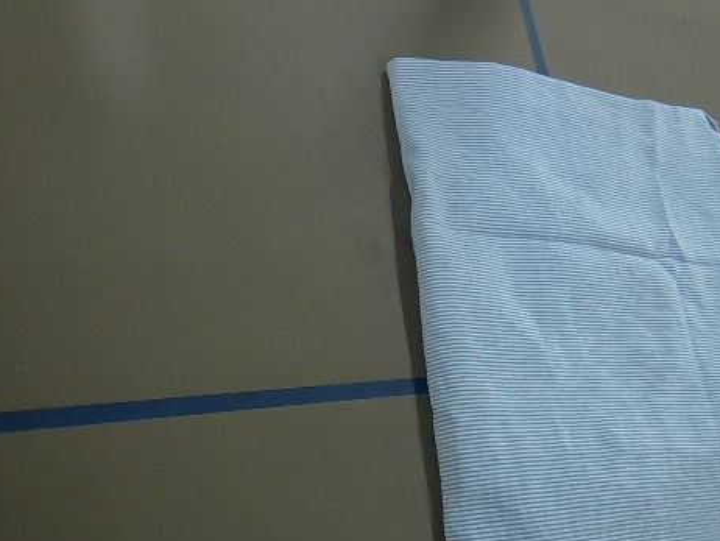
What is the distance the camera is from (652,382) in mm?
494

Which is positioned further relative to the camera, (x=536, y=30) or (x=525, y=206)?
(x=536, y=30)

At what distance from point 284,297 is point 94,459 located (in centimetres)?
13.4

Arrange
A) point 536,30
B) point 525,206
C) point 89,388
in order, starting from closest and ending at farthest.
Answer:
point 89,388, point 525,206, point 536,30

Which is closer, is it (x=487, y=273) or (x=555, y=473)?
(x=555, y=473)

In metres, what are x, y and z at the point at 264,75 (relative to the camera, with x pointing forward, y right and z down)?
(0.479, -0.061, -0.125)

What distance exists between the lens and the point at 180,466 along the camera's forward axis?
0.37 m

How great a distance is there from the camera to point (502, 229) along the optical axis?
1.621ft

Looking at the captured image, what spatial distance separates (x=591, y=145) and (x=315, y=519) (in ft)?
1.17

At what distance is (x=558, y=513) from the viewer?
431mm

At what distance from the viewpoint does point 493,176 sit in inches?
20.15

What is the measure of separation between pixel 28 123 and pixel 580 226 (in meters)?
0.36

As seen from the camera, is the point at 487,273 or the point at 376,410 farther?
the point at 487,273

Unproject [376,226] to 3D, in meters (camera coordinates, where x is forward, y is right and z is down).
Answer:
(0.466, 0.011, -0.028)

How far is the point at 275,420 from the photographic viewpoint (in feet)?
1.29

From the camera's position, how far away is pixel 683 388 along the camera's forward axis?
50.3 cm

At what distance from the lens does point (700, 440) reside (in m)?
0.49

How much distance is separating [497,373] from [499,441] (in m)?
0.04

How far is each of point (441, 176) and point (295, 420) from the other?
0.20m

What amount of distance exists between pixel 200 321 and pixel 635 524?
298 millimetres

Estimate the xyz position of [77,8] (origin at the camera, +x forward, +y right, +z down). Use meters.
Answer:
(0.448, -0.168, -0.155)

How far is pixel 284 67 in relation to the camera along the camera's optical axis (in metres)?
0.49

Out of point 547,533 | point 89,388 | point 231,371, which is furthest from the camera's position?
point 547,533
